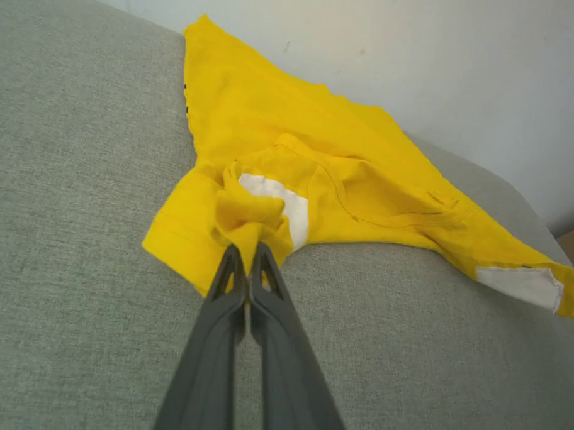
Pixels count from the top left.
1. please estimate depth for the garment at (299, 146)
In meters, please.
0.262 m.
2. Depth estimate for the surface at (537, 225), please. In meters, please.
0.550 m.
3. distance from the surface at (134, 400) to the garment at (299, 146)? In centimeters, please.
20.5 cm.
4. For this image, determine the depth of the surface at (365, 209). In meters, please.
0.278 m.
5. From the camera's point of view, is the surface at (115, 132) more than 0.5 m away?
No.
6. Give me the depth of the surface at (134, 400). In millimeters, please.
144 mm.
